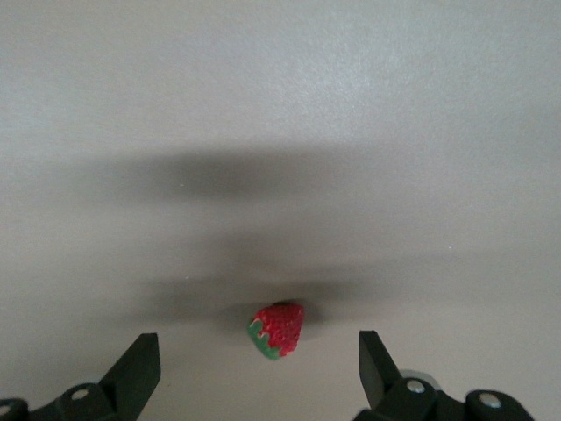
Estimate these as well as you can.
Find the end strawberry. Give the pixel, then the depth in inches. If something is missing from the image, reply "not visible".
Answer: (278, 331), 8.0 inches
